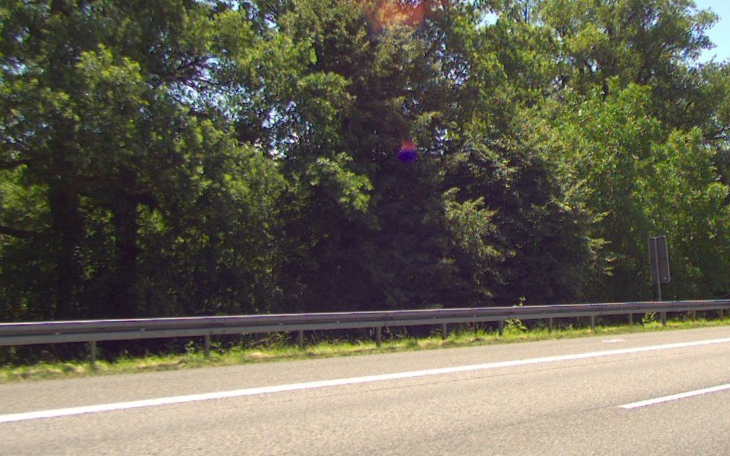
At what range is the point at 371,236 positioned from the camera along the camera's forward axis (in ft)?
81.3

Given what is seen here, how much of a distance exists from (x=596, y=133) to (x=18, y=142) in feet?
77.2

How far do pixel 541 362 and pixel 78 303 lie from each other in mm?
14778

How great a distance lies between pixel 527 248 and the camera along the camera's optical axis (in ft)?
92.5

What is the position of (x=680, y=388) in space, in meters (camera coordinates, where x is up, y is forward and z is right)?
(-2.06, 9.48, 4.23)

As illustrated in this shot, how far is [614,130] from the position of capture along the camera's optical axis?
34.4m

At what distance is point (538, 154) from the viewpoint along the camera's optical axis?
1084 inches

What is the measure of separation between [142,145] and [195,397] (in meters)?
8.68

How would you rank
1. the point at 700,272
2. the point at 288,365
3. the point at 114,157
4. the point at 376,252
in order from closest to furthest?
the point at 288,365, the point at 114,157, the point at 376,252, the point at 700,272

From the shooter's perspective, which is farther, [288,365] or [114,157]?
[114,157]

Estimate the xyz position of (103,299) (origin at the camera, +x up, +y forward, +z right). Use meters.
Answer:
(-2.30, 24.85, -8.60)

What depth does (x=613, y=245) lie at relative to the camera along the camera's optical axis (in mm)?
34228

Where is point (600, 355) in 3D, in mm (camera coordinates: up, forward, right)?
(-2329, 13608, 4479)

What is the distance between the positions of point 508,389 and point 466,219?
50.0 ft

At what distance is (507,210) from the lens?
1265 inches

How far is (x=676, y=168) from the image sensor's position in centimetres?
3268

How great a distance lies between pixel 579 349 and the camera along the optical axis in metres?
14.8

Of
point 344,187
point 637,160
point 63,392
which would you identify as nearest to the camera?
point 63,392

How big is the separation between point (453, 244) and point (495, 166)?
6069 mm

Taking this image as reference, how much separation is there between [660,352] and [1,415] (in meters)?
11.5

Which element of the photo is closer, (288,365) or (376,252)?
(288,365)

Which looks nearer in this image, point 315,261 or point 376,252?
point 376,252

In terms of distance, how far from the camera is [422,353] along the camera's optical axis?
46.3 ft
